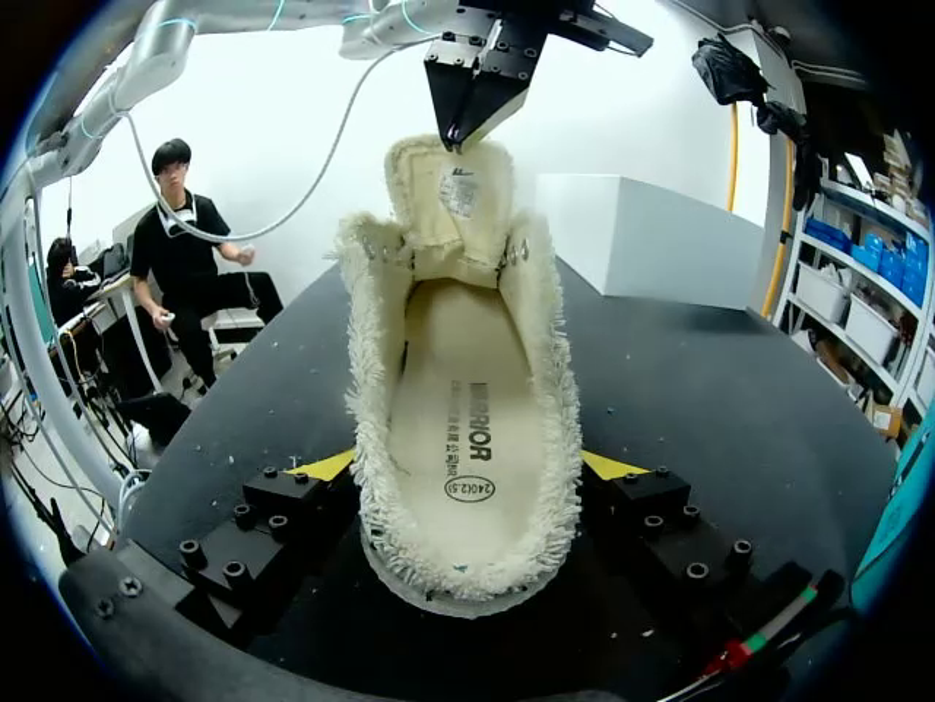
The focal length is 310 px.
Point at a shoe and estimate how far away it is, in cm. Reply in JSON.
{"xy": [462, 398], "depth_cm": 13.6}
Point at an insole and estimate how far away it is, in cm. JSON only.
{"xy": [465, 435], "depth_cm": 12.0}
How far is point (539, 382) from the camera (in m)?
0.097
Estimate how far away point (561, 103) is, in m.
1.079
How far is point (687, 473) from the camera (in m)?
0.121
